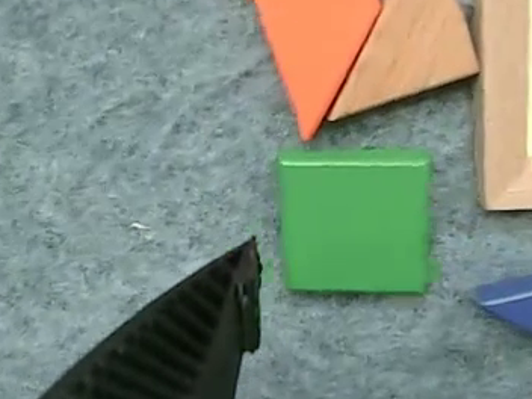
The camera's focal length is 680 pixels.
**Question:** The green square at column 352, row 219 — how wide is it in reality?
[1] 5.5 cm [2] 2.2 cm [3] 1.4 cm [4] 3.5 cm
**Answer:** 4

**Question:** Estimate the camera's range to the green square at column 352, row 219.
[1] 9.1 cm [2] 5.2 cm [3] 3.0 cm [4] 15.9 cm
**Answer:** 4

